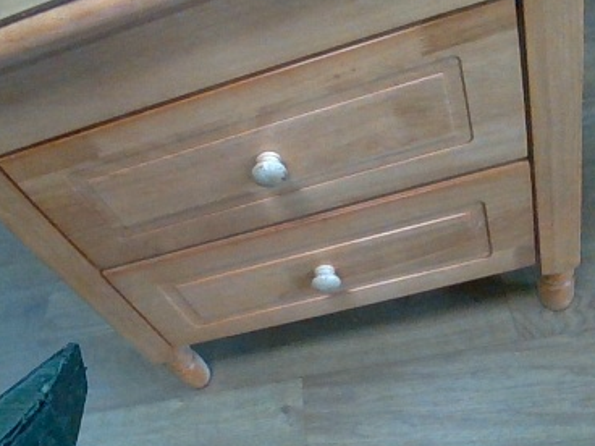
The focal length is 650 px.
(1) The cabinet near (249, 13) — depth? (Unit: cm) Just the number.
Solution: 37.9
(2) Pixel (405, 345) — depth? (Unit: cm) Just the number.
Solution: 71.2
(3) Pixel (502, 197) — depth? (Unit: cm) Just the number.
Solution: 52.3
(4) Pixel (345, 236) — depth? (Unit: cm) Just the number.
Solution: 54.8
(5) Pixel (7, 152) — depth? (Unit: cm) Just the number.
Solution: 45.4
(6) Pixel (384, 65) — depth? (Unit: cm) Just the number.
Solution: 41.6
